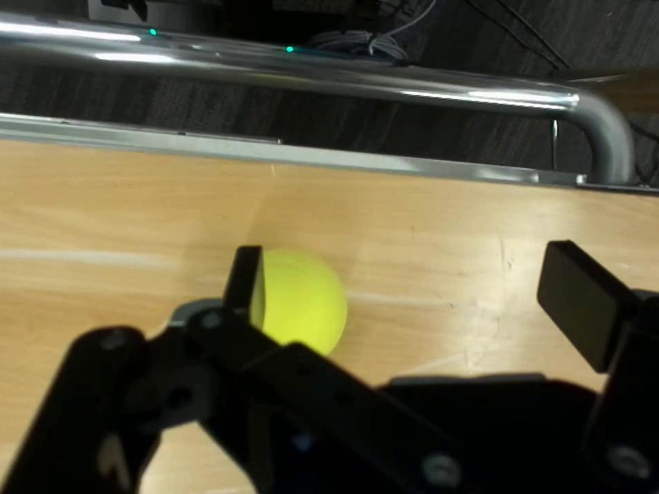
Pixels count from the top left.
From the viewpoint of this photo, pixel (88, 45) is 11.5 inches away.
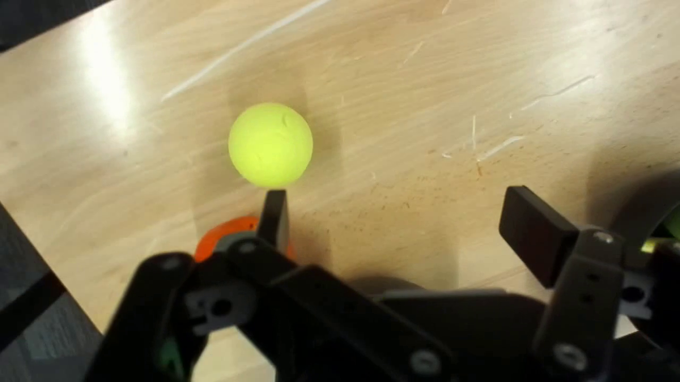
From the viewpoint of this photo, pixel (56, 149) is 12.5 inches away.
